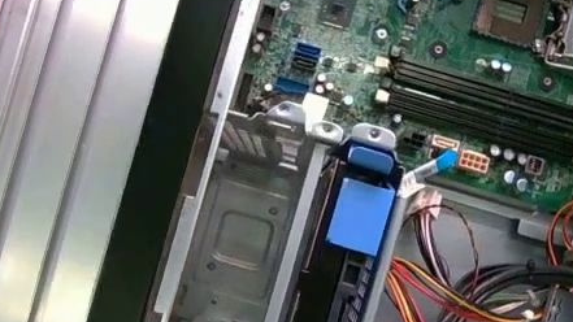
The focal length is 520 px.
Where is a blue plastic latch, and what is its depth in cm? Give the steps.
Pixel: (363, 205)
Opposite edges: (351, 249), (370, 184)
Apparent size = sqrt((370 - 351)**2 + (249 - 184)**2) = 68 px
Physical size ~ 2.6 cm
Distance from the camera = focal length * physical size / apparent size = 520 * 2.6 / 68 = 19.9 cm
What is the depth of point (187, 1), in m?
0.182
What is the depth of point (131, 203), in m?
0.182
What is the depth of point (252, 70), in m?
0.337
